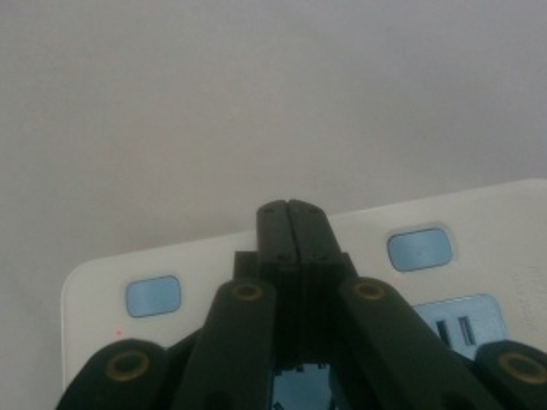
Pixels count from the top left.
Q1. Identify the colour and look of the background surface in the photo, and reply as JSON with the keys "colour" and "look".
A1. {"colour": "light grey", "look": "plain"}

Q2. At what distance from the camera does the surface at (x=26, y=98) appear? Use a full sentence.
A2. The camera sees the surface at (x=26, y=98) at a depth of 6.7 inches.

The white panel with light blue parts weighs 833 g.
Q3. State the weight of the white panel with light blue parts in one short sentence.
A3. The white panel weighs 833 g.

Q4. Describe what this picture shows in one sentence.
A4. A dark robotic gripper with its fingers closed is in front of a white panel with rounded corners and light blue parts, against a plain greyish background.

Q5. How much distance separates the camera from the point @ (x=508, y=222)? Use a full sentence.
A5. Looking through the camera, the point @ (x=508, y=222) is about 4.5 inches away.

